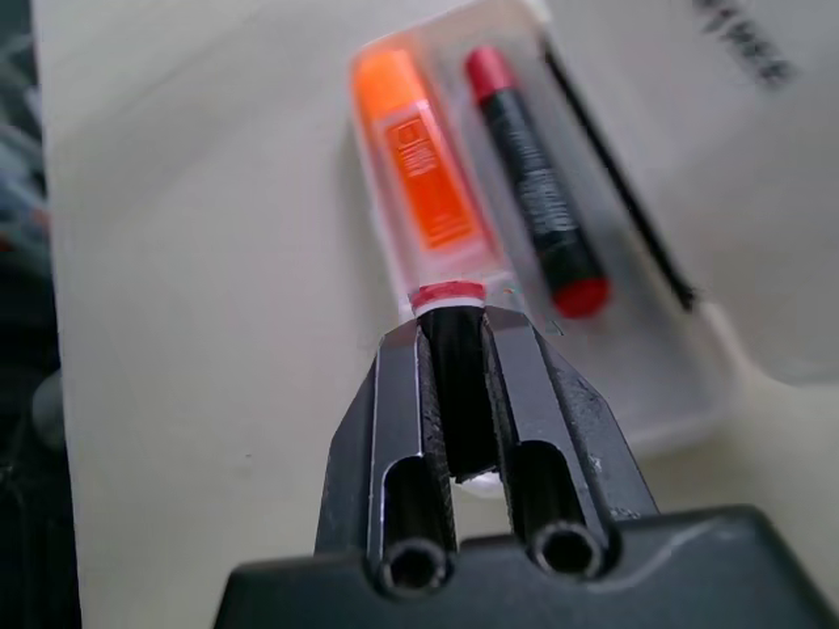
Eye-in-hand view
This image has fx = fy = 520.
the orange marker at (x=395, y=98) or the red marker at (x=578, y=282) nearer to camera The red marker.
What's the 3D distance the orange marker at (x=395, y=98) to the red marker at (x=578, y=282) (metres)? 0.108 metres.
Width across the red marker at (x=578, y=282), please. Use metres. 0.016 metres.
